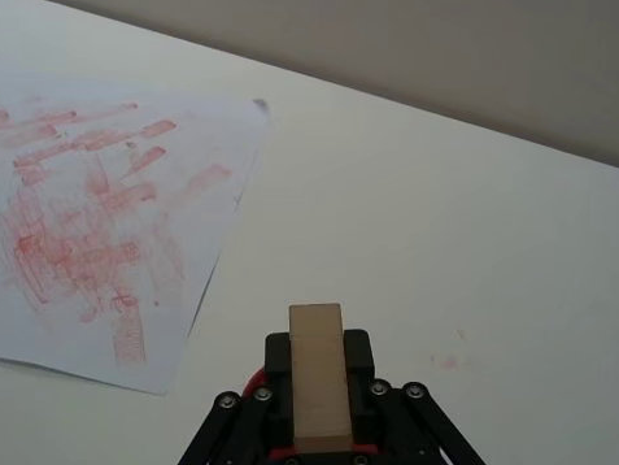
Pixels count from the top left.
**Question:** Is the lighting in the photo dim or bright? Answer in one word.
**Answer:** Dim

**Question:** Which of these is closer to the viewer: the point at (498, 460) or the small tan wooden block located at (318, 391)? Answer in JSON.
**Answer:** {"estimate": "small tan wooden block located at (318, 391)"}

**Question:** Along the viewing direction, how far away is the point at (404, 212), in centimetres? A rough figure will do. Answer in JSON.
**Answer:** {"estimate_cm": 29}

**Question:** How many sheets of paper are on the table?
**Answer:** One sheet

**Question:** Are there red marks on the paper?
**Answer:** Yes, there are

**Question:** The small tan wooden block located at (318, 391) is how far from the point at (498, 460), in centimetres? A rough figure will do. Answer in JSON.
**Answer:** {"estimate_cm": 12}

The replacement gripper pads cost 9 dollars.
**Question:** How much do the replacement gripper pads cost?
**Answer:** The replacement gripper pads cost 9 dollars.

